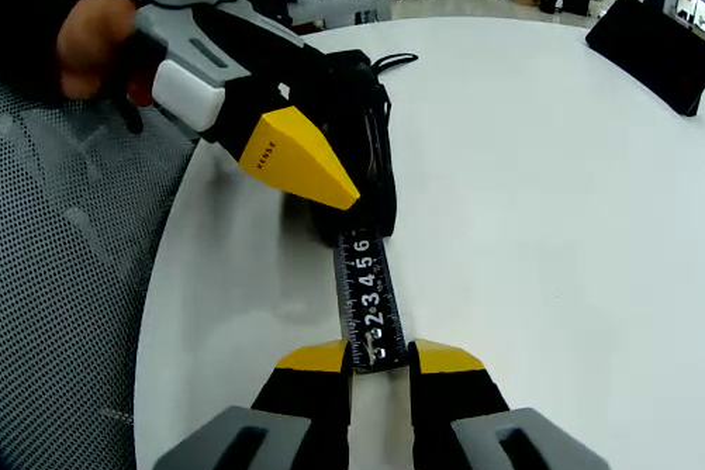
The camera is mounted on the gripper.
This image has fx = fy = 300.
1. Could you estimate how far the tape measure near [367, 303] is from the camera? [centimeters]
About 12.3 cm.
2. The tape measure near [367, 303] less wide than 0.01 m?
No.
